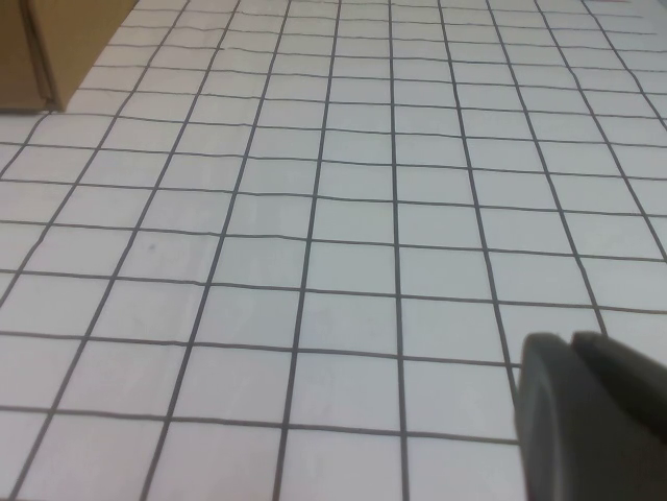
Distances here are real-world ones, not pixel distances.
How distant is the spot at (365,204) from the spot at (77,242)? approx. 6.4 in
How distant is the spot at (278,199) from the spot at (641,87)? approx. 12.4 in
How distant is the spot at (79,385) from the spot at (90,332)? approx. 1.2 in
